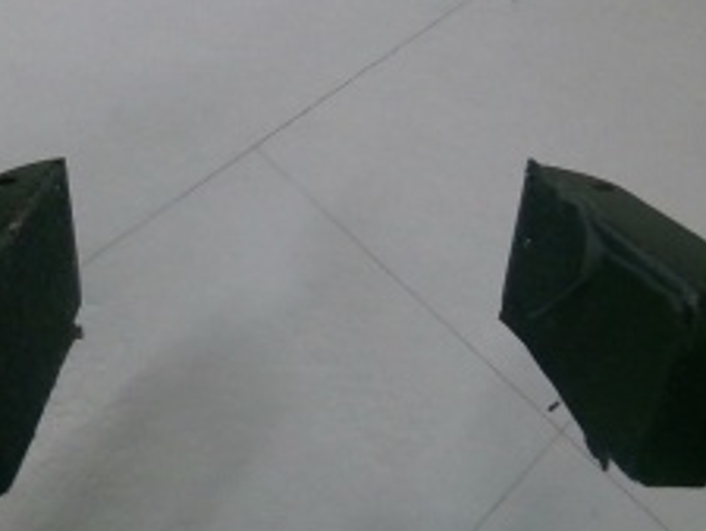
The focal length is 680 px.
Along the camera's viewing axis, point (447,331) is 14.9 cm out.
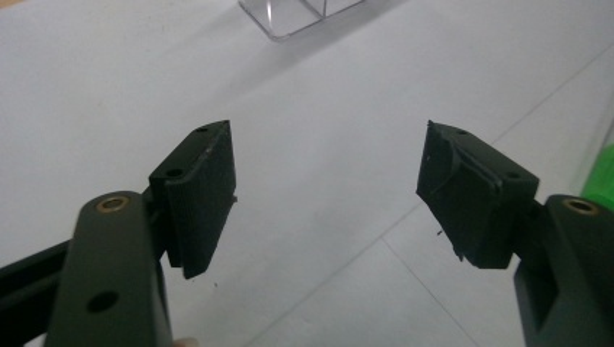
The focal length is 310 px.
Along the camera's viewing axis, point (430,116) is 19.6 cm out.
